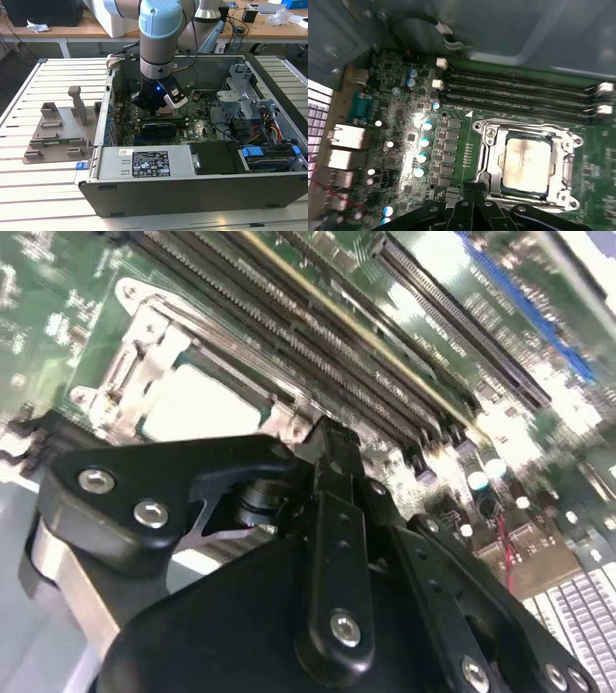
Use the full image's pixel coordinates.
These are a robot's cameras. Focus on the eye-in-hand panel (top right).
(1) Which is nearest the camera out of the point at x=396, y=14 and the cpu at x=526, y=162?
(a) the cpu at x=526, y=162 (b) the point at x=396, y=14
Solution: (b) the point at x=396, y=14
(2) Figure out the depth difference between the point at x=432, y=64 and the closer point at x=317, y=82
(a) 3.1cm (b) 5.8cm (c) 11.2cm (d) 21.3cm
Solution: (b) 5.8cm
(3) How far apart, point to point, are the point at x=581, y=42 and the cpu at x=526, y=162?
(a) 10.4cm (b) 22.7cm
Solution: (a) 10.4cm
(4) Does the point at x=364, y=69 or the point at x=442, y=8 sit farther from the camera?
(a) the point at x=442, y=8 (b) the point at x=364, y=69
Solution: (b) the point at x=364, y=69
(5) Say the depth of the point at x=581, y=42.
(a) 20.8cm (b) 13.9cm
Solution: (b) 13.9cm
(6) Camera-to-point at x=405, y=177 range?
(a) 34.1cm (b) 66.5cm (c) 17.5cm
Solution: (c) 17.5cm
